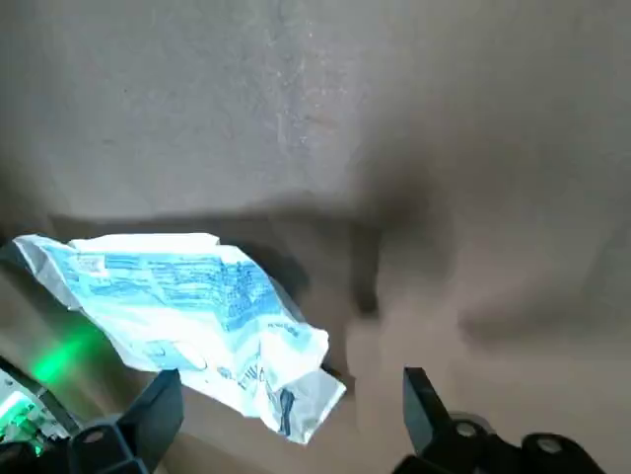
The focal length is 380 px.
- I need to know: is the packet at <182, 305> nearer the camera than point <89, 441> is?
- no
